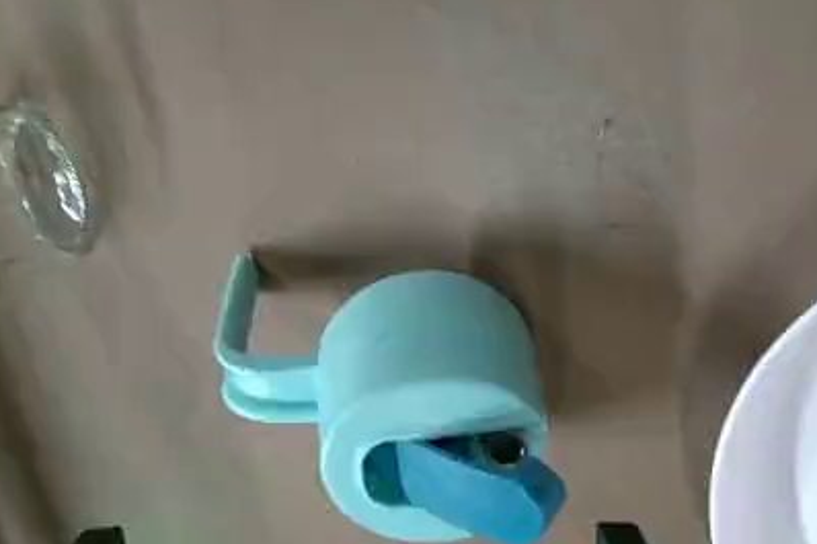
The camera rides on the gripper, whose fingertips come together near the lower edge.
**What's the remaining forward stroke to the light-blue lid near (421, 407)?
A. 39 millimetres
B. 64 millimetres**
A. 39 millimetres

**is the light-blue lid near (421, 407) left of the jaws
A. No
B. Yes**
A. No

